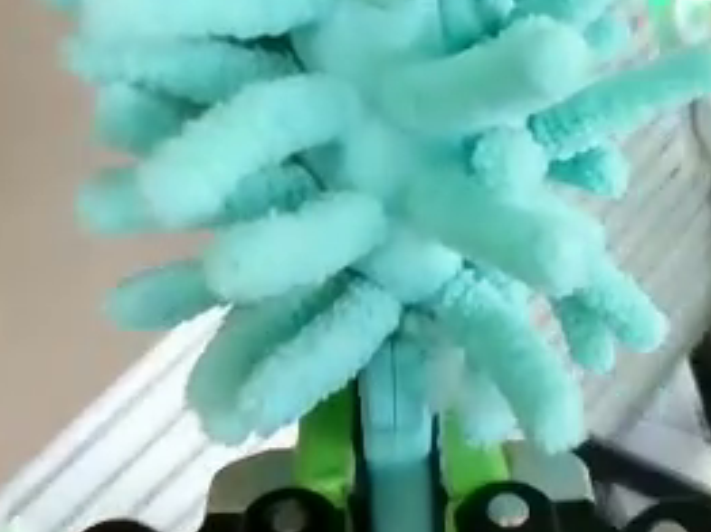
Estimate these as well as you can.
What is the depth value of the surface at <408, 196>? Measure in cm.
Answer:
~10.8 centimetres.
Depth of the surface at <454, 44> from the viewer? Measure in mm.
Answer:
~105 millimetres.
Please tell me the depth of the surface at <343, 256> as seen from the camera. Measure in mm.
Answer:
~107 millimetres.
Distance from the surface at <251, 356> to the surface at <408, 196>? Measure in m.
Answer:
~0.026 metres.
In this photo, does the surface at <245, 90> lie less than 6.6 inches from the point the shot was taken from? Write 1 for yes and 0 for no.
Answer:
1
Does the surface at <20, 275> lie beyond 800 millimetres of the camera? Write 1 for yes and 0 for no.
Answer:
0
